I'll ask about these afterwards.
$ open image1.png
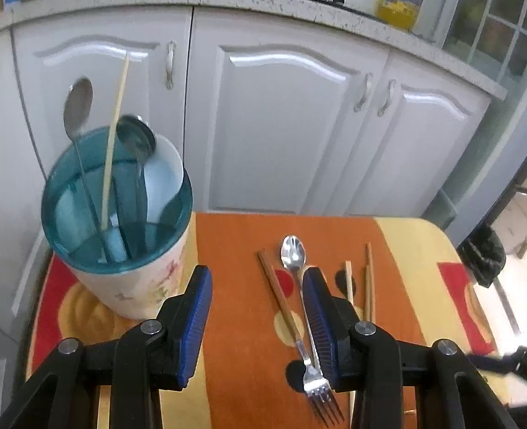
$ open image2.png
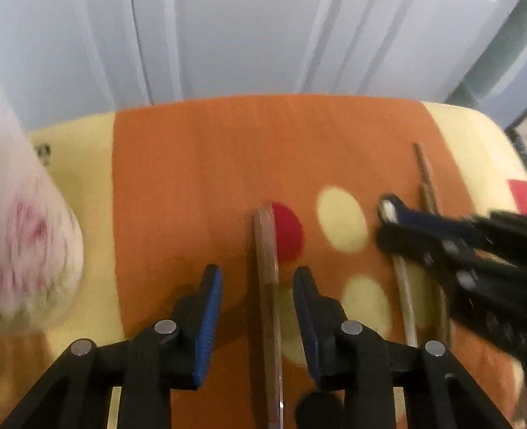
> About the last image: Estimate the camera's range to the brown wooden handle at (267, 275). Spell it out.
Six inches.
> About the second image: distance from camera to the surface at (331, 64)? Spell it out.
Twenty-three inches.
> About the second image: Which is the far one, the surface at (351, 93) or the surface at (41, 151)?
The surface at (351, 93).
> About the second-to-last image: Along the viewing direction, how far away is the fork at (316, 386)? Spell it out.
Nine inches.
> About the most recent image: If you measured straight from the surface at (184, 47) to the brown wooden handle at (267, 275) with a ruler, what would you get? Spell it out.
Twenty-one inches.
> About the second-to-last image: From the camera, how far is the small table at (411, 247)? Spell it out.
Fifteen inches.
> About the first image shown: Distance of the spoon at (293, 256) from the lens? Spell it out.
Thirteen inches.
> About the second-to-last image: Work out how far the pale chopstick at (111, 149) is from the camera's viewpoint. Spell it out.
Eight inches.
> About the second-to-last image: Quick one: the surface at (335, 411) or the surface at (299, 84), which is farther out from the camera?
The surface at (299, 84).
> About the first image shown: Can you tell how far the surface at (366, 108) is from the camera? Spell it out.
Twenty-five inches.
